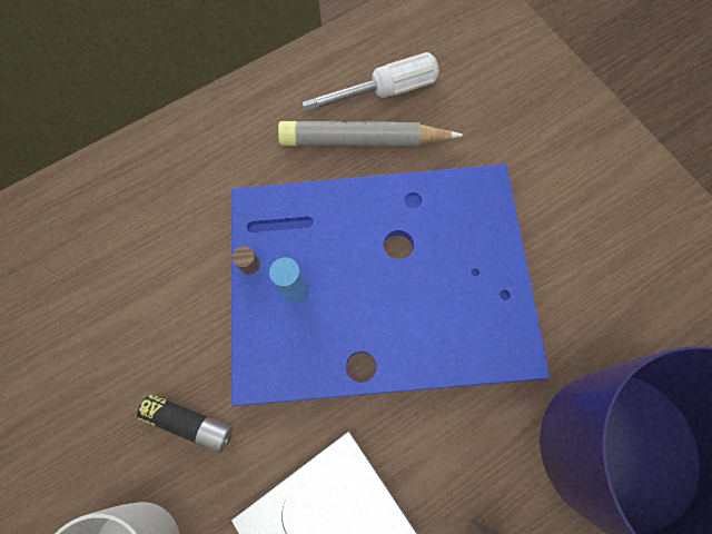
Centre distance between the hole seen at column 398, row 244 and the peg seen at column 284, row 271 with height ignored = 67 millimeters
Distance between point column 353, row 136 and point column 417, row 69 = 62 millimeters
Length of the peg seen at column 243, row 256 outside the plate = 16 millimeters
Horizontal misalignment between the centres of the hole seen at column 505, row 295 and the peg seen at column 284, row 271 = 120 millimeters
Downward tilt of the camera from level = 72°
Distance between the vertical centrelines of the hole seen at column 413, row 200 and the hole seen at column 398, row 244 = 30 millimeters
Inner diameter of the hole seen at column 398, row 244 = 18 millimeters
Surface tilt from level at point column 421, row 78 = 68°
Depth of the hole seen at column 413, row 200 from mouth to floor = 4 millimeters
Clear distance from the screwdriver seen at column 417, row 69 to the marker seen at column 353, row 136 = 8 millimeters
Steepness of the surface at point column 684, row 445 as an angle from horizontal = 0°
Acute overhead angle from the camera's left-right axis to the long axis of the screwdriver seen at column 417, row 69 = 19°
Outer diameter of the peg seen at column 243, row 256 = 13 millimeters
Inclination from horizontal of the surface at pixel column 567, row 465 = 87°
